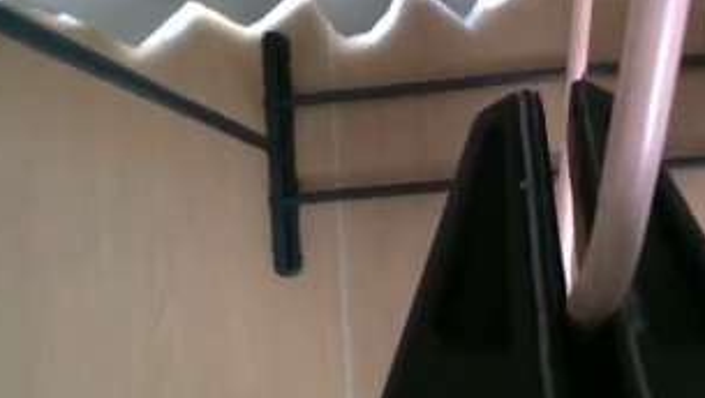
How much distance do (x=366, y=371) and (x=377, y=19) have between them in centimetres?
57.6

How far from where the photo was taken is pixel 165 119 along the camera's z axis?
1.37 metres

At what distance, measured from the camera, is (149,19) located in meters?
1.32

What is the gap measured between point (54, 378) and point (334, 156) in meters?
0.59

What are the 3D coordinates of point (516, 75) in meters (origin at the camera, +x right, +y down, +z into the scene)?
(0.267, -0.203, 1.198)

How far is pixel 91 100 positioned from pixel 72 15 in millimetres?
198

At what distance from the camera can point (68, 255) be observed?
4.553 ft

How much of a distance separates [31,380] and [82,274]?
0.19 metres

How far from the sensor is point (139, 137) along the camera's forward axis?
1.38m

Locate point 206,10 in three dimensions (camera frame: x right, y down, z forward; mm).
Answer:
(-248, -332, 1365)

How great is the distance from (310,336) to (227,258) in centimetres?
19.2

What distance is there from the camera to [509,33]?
122.1 centimetres

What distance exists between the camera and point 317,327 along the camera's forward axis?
125.9cm

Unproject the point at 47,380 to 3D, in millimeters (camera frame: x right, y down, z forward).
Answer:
(-490, 295, 1370)

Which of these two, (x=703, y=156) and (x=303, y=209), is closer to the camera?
(x=703, y=156)

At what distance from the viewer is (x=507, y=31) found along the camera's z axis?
1221 mm

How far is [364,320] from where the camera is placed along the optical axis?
1.24m

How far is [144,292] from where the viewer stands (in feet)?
4.41

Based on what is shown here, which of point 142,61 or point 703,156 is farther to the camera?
point 142,61

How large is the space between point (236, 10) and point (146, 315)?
1.723 ft
